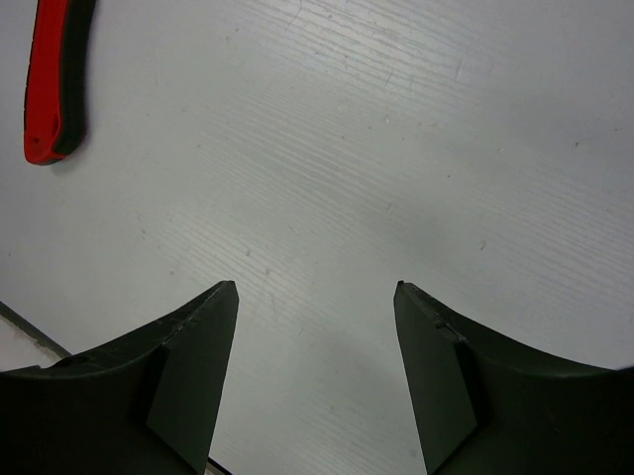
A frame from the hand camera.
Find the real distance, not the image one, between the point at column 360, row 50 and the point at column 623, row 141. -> I get 14.0 cm.
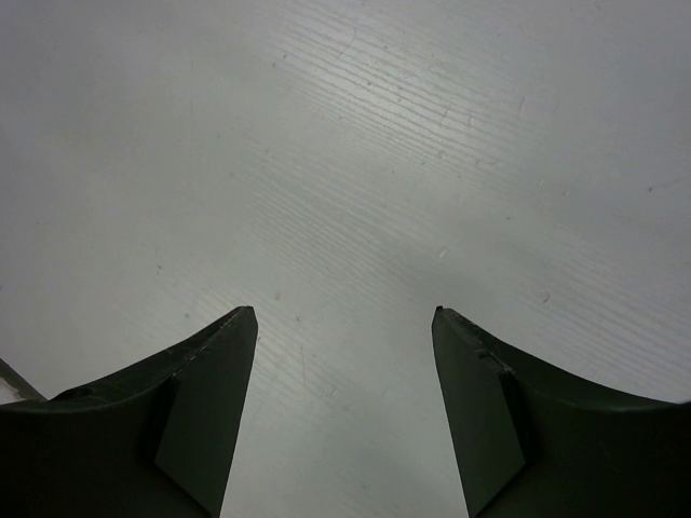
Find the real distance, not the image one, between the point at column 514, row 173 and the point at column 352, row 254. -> I get 9.0 cm.
